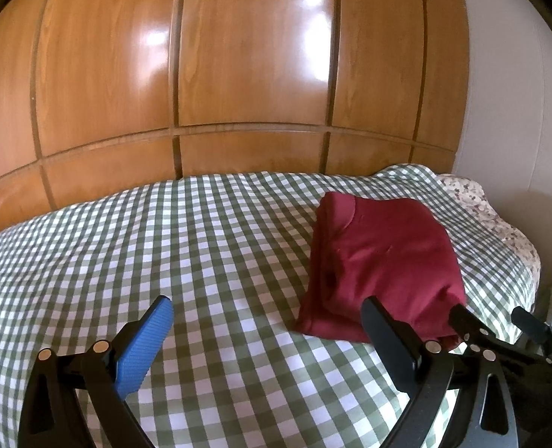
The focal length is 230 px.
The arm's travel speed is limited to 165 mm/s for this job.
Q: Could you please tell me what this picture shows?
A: The picture shows a folded dark red cloth lying on a green-and-white checked surface, with glossy brown wooden panels behind it and gripper fingers in the foreground.
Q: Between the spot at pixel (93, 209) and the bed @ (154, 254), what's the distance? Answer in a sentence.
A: The distance of the spot at pixel (93, 209) from the bed @ (154, 254) is about 261 mm.
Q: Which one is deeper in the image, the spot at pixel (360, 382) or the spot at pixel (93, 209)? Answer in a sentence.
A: Of the two, the spot at pixel (93, 209) and the spot at pixel (360, 382), the farther is the spot at pixel (93, 209).
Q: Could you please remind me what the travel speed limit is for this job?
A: The travel speed limit is 165 mm/s.
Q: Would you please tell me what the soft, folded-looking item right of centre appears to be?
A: It appears to be a piece of dark red fabric, folded into a bundle.
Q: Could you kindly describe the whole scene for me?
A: A green-and-white checked cloth covers a broad surface that looks like a bed, with a dark red folded fabric resting on its right side. Glossy brown wooden panels stand at the back, next to a plain pale wall. Black gripper parts with blue-grey pads reach in from the bottom of the view.
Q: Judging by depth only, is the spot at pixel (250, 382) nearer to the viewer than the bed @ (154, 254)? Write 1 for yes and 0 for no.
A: 1
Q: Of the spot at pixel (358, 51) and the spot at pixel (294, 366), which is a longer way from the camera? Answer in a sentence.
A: Looking at the spot at pixel (358, 51) and the spot at pixel (294, 366), the one further back is the spot at pixel (358, 51).
